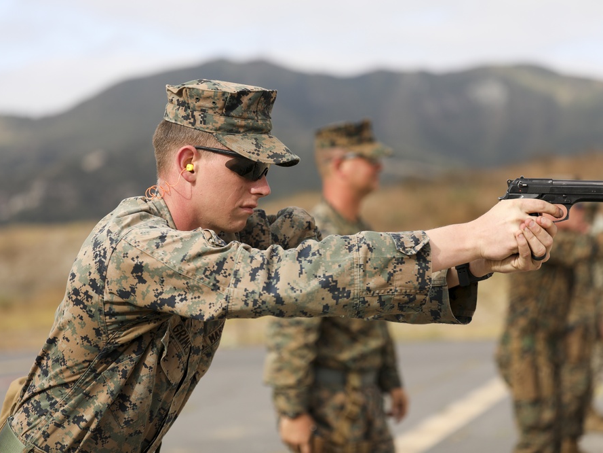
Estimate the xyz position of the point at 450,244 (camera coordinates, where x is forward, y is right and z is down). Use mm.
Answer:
(4849, 426, 52)

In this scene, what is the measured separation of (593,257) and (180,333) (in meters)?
7.66

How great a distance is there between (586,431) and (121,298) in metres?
13.0

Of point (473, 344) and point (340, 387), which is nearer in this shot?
point (340, 387)

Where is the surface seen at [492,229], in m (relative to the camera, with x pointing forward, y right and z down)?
(4.84, 0.55, 0.01)

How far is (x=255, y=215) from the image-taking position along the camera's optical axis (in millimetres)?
6431

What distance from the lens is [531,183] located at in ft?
18.2

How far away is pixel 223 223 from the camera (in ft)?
18.6

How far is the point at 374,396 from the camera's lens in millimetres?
10528

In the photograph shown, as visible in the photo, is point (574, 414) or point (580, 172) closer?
point (574, 414)

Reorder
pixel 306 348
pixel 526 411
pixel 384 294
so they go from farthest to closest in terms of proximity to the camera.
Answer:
pixel 526 411 > pixel 306 348 > pixel 384 294

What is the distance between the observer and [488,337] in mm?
33319

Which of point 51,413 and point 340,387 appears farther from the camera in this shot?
point 340,387

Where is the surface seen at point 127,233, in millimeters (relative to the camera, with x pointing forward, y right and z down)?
(5031, -518, 22)

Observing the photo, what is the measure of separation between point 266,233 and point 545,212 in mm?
1611

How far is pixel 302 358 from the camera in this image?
999 cm

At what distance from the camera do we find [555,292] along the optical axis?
13861 millimetres

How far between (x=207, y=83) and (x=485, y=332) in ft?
97.3

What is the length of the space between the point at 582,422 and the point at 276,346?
606 centimetres

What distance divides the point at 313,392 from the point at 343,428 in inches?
13.0

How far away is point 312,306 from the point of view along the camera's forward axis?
4.71m

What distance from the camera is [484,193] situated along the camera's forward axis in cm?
6558

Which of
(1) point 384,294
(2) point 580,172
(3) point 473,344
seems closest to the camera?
(1) point 384,294
